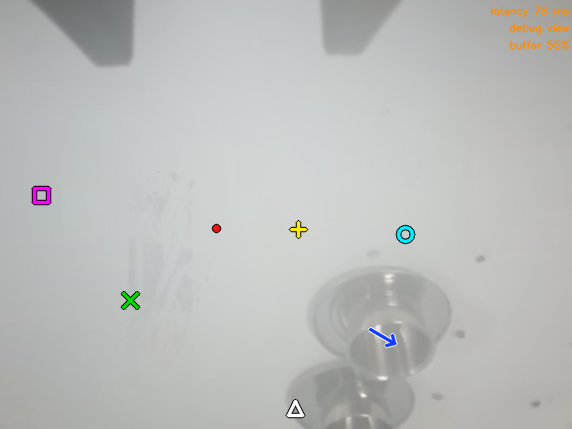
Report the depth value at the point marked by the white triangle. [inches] 23.5 inches
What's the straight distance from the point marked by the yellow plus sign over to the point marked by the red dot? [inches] 2.1 inches
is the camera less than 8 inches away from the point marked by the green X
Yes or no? no
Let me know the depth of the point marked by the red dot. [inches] 18.9 inches
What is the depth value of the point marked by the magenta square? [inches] 18.1 inches
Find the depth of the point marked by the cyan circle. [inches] 19.2 inches
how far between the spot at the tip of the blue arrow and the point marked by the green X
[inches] 7.3 inches
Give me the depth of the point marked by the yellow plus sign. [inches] 19.0 inches
